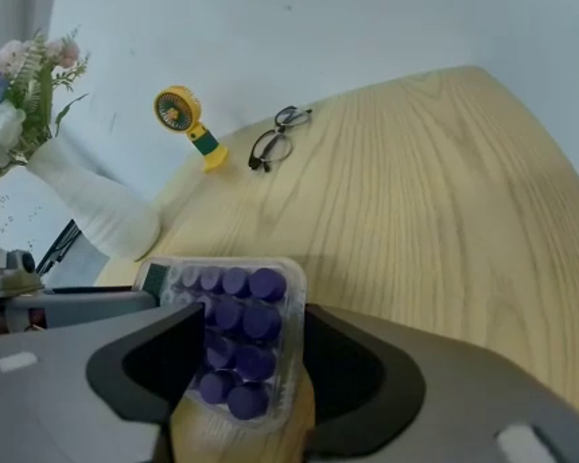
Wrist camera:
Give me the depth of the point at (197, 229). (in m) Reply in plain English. The depth is 0.228 m.
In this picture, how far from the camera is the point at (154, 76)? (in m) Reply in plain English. I'd say 0.286 m.
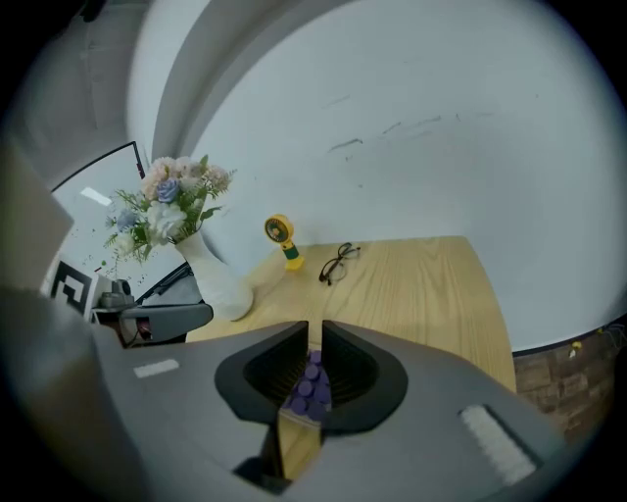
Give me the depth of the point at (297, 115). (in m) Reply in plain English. The depth is 0.273 m.
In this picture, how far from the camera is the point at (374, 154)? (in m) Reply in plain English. I'd say 0.259 m.
